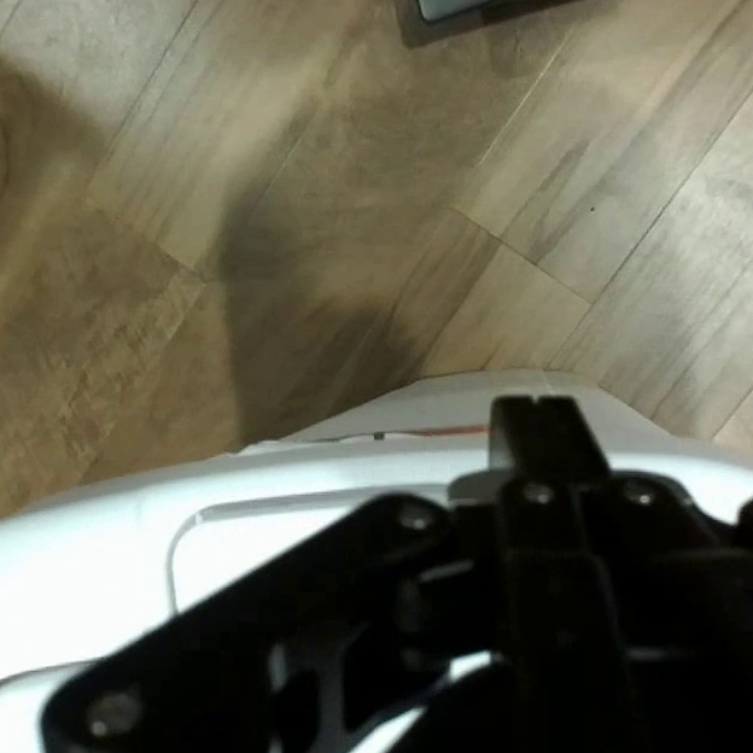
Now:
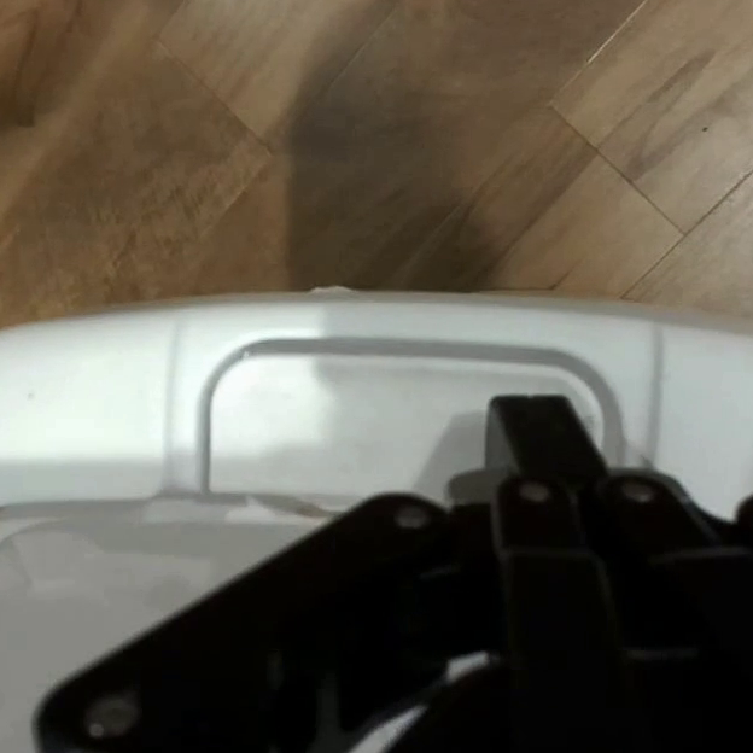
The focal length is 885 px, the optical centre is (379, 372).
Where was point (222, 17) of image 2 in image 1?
[142, 166]
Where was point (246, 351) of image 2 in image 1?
[199, 516]
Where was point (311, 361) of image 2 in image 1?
[258, 517]
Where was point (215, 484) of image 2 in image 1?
hidden
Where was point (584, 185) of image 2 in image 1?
[494, 272]
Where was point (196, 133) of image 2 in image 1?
[131, 273]
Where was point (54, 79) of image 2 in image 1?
out of view
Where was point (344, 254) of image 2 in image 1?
[285, 365]
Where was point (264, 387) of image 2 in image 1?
[214, 544]
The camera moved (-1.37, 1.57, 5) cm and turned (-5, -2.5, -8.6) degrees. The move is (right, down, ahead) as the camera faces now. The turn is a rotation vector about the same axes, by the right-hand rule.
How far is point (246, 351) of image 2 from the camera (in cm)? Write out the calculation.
In image 1: (199, 516)
Lens distortion: small
Without the rotation = (199, 516) rotated by (5, 2.5, 8.6) degrees = (227, 412)
Parallax in y = 412 − 351 = 61 px
Pixels from centre = 412 − 372 = 40 px
Depth = (focal length × move down − pixels from centre × move ahead) ÷ parallax = (885 × 1.57 − 40 × 5) ÷ 61 = (1389.45 − 200) ÷ 61 = 1189.45 ÷ 61 = 19.5 cm
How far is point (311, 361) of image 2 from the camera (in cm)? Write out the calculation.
In image 1: (258, 517)
Lens distortion: small
Without the rotation = (258, 517) rotated by (5, 2.5, 8.6) degrees = (284, 422)
Parallax in y = 422 − 361 = 61 px
Pixels from centre = 422 − 372 = 50 px
Depth = (focal length × move down − pixels from centre × move ahead) ÷ parallax = (885 × 1.57 − 50 × 5) ÷ 61 = (1389.45 − 250) ÷ 61 = 1139.45 ÷ 61 = 18.7 cm
